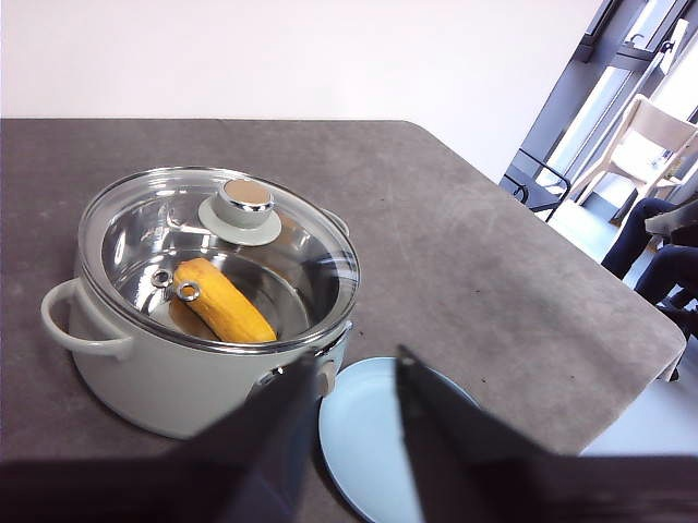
between the yellow-orange corn at 224,302 and the sage-green steamer at 165,372, the one farther from the fingertips is the yellow-orange corn.
Considering only the image's vertical axis, the way the yellow-orange corn at 224,302 lies from the light-blue plate at 365,437 is up.
Since the sage-green steamer at 165,372 won't move, the light-blue plate at 365,437 must go to the left in the image to meet it.
